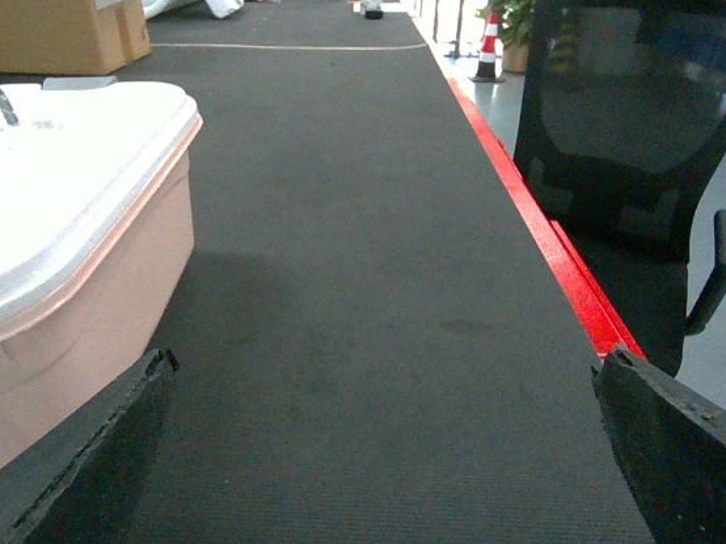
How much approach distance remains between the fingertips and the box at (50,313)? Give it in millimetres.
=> The box at (50,313) is 110 millimetres ahead.
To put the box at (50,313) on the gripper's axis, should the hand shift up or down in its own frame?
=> Move the gripper down.
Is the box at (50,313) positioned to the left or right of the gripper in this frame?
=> Left, as far as I can tell.
